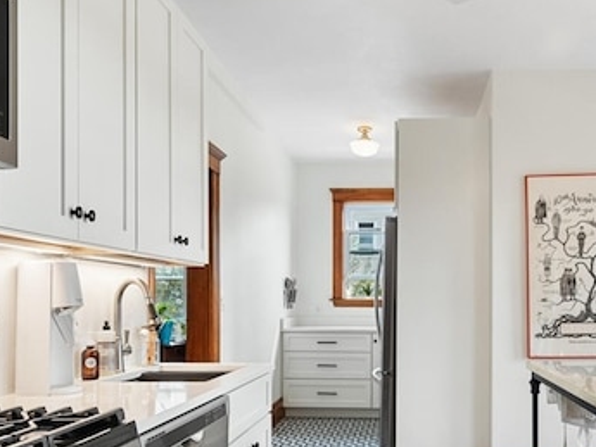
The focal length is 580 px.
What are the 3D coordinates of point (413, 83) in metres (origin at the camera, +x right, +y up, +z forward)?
(0.78, 0.92, 3.88)

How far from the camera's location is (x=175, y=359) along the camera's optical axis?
426cm

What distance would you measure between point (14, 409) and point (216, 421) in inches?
26.4

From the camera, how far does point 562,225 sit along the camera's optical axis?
3.36 m

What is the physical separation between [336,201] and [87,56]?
4.58 metres

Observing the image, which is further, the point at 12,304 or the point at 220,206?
the point at 220,206

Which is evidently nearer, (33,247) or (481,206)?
(33,247)

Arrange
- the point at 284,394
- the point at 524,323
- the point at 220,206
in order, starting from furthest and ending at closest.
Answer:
the point at 284,394 > the point at 220,206 > the point at 524,323

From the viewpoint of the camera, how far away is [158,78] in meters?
2.42

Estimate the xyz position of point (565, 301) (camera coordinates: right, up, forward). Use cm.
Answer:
(163, -47, 332)

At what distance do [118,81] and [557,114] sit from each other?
2577 mm

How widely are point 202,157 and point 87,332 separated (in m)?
0.96

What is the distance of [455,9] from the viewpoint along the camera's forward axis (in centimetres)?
288

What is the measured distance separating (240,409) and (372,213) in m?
4.29

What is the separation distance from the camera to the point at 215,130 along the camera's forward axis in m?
3.88

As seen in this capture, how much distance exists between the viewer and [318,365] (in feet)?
18.5

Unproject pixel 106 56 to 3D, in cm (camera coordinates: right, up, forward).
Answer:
(-59, 52, 203)

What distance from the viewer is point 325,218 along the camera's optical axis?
6383 millimetres

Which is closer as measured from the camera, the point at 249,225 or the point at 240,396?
the point at 240,396

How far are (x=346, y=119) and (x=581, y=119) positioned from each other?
190 cm

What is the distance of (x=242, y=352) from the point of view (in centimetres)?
446

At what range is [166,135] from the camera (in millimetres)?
2485

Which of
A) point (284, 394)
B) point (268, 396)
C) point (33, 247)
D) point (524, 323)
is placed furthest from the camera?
point (284, 394)
